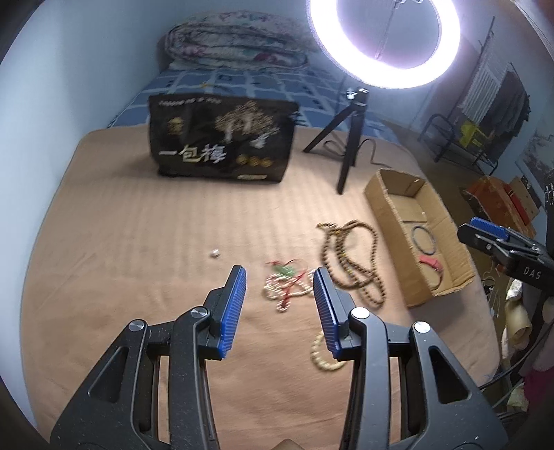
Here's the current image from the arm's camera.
Does the camera see pixel column 364, row 212 from a shorter distance than pixel column 170, row 295? Reply YES or NO. NO
Pixel column 134, row 256 and pixel column 131, row 123: how much farther off is the second one? I need it in centimetres. The front-to-back separation from pixel column 134, row 256 back to pixel column 131, row 123 is 20.5cm.
How much further from the camera does pixel column 174, row 91 appear to be than pixel column 252, row 260? I need it in centimetres. How much farther pixel column 174, row 91 is than pixel column 252, row 260 from the camera: 32.4cm.
Depth of pixel column 140, row 113 from the viewer? I need it in centimetres. The scene depth at pixel column 140, row 113 is 48.7cm.
